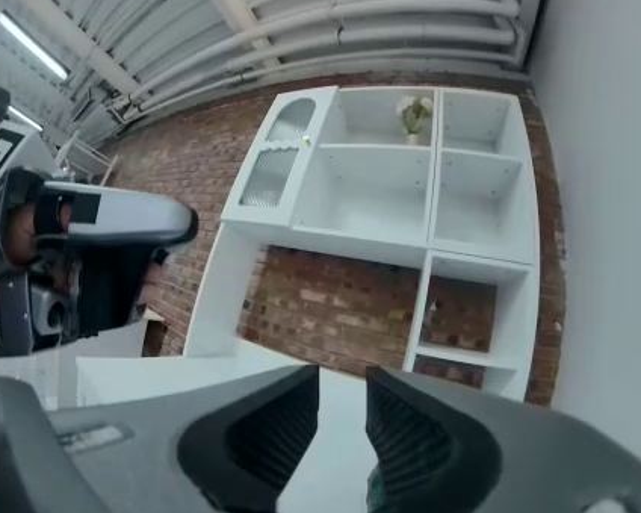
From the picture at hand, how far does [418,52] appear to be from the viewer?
1.06 m

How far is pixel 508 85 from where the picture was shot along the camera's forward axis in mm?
949

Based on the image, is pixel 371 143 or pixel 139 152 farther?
pixel 139 152

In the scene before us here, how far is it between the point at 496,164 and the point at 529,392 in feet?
2.76

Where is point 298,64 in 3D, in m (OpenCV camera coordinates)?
(-0.197, -1.453, 1.420)

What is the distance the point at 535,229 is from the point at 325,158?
75.0 centimetres

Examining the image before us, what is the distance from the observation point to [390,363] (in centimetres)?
80.1

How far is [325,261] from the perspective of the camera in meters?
1.01

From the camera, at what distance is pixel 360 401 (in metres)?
0.71

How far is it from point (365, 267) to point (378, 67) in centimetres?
146.8

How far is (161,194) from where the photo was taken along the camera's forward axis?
5.598ft

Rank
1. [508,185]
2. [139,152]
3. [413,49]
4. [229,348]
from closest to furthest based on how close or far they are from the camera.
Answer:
[508,185] → [229,348] → [413,49] → [139,152]

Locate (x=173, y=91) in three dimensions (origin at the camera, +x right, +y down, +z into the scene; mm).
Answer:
(-1587, -1694, 1869)

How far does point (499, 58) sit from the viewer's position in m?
0.84

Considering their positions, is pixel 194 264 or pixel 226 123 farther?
pixel 226 123

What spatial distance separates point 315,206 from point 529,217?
2.334ft

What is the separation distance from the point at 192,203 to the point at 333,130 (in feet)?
3.73

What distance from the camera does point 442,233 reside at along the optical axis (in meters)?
0.79

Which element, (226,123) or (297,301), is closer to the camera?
(297,301)

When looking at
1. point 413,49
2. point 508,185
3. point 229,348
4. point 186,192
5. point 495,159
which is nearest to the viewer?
point 495,159

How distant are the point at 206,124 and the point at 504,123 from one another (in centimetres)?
223.1

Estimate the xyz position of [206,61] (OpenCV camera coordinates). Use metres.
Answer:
(-1.078, -1.740, 1.578)

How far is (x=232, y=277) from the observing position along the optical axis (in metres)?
0.92
